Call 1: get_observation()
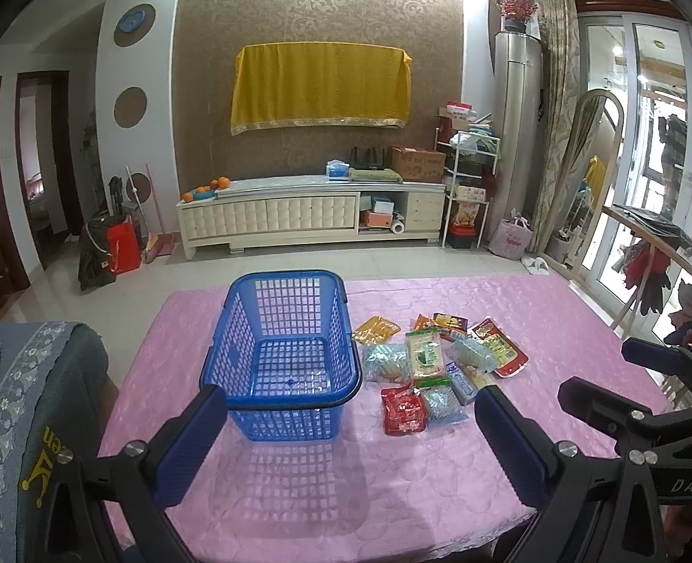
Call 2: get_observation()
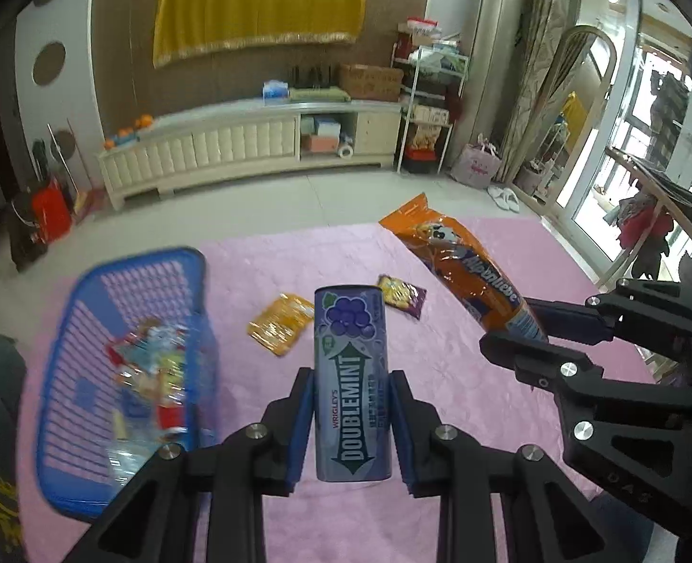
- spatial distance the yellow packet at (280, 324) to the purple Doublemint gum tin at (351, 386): 261 mm.
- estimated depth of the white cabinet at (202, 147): 1208 mm.
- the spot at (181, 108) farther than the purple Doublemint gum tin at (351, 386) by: 1165 mm.
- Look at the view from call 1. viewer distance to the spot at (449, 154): 1662 mm.
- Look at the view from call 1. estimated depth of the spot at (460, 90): 1641 mm.
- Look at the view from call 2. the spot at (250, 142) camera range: 1289 mm.
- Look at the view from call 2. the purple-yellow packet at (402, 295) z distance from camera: 395 mm.
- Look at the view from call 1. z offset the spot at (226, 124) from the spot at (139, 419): 1248 mm.
